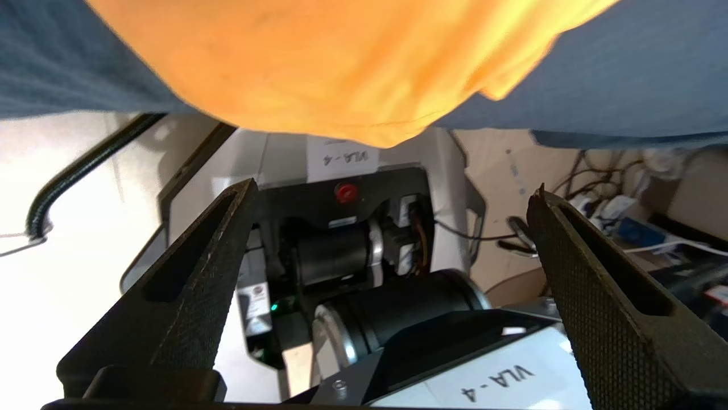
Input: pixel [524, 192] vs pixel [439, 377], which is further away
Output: pixel [524, 192]
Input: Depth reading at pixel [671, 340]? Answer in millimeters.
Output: 76 millimeters
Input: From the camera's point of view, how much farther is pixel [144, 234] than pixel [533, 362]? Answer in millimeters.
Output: 355 millimeters
